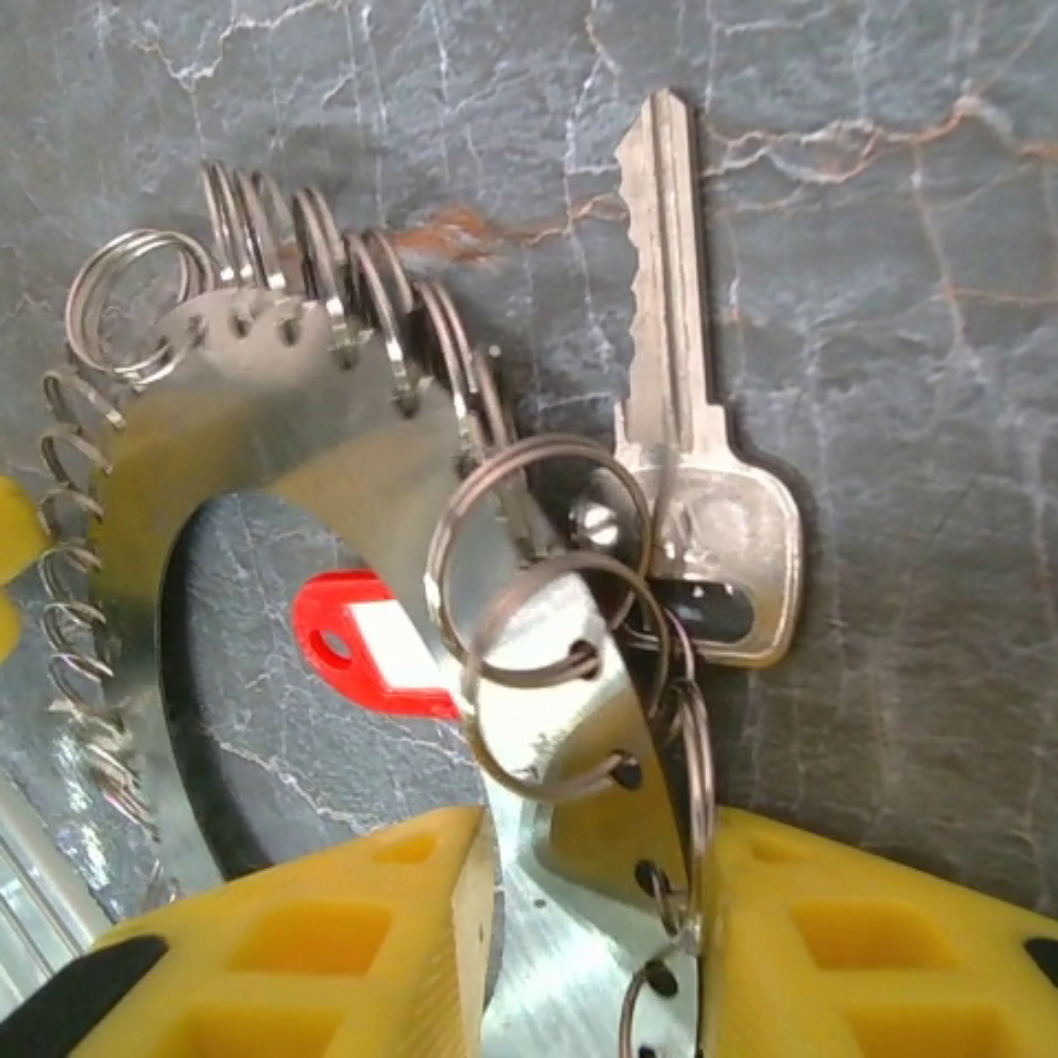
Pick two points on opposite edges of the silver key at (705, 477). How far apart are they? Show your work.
Physical size ≈ 5.1 cm
Opposite edges: (617, 151), (757, 666)
Size in pixels = √((757 - 617)² + (666 - 151)²) = 534 px
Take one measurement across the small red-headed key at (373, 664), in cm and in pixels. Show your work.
Physical size ≈ 2.2 cm
Opposite edges: (315, 576), (408, 715)
Size in pixels = √((408 - 315)² + (715 - 576)²) = 167 px
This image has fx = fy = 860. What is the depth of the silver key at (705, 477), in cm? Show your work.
Distance from the camera = focal length × physical size / size in pixels = 860 × 5.1 / 534 = 8.2 cm
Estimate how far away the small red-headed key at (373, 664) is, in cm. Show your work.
Distance from the camera = focal length × physical size / size in pixels = 860 × 2.2 / 167 = 11.3 cm
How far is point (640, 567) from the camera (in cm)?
8.5
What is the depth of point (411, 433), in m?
0.094
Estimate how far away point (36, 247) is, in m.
0.163
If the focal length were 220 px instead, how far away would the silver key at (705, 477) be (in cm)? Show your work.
Distance from the camera = focal length × physical size / size in pixels = 220 × 5.1 / 534 = 2.1 cm
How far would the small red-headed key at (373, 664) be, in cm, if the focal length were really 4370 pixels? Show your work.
Distance from the camera = focal length × physical size / size in pixels = 4370 × 2.2 / 167 = 57.6 cm
